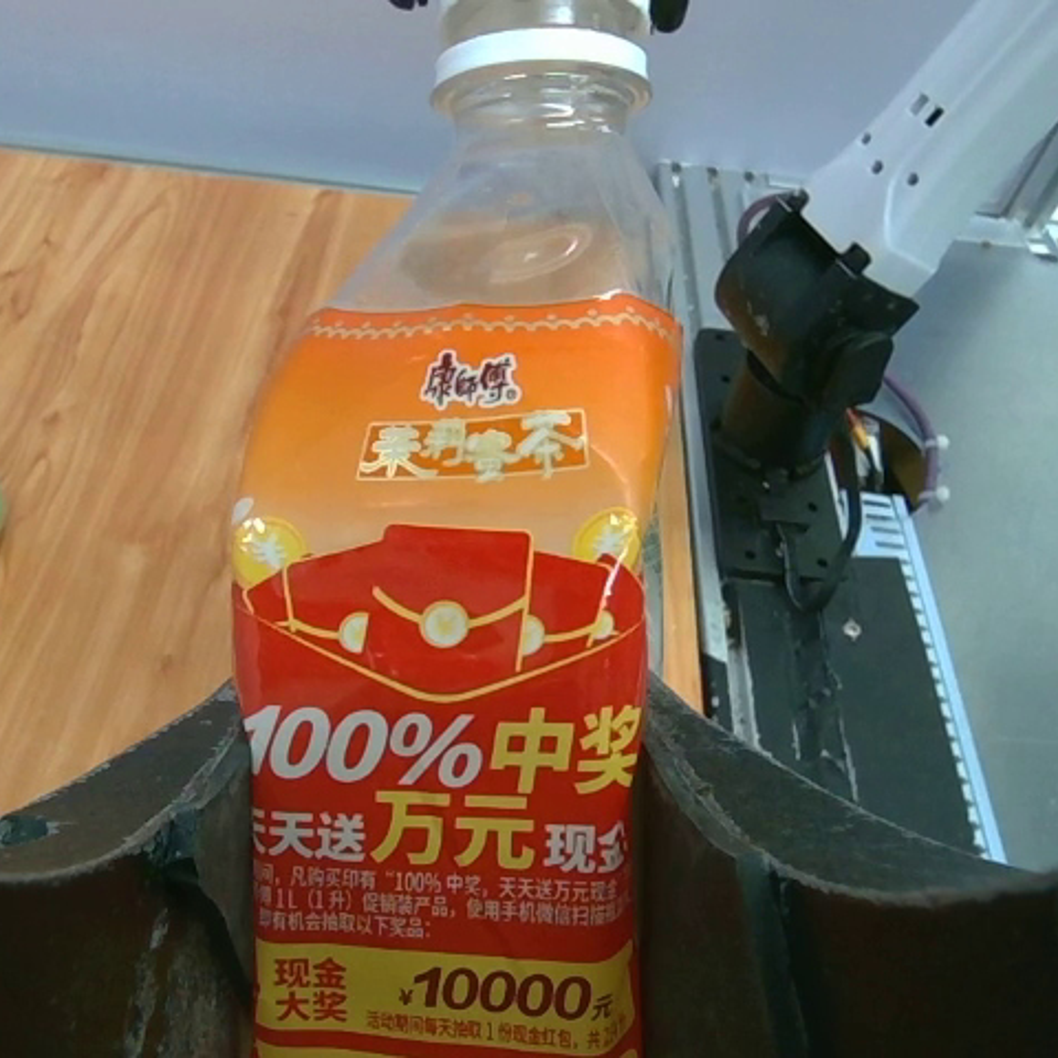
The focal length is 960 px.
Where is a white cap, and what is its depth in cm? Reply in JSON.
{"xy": [516, 45], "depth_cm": 12.3}
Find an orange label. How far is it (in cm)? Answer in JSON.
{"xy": [459, 424], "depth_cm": 9.8}
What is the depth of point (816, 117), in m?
0.73
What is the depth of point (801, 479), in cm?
55.3
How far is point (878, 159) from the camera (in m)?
0.43
